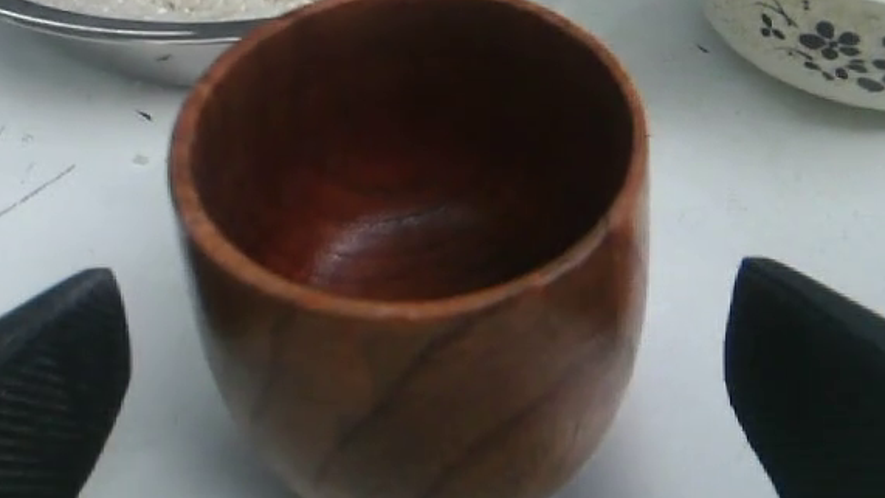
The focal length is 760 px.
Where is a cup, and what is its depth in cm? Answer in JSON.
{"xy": [416, 399], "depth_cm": 9.3}
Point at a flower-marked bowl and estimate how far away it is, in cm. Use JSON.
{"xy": [788, 19], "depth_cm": 18.4}
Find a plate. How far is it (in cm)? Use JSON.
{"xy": [106, 24], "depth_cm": 20.2}
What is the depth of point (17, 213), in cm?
20.2
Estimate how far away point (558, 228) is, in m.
0.144
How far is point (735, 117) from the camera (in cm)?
21.6
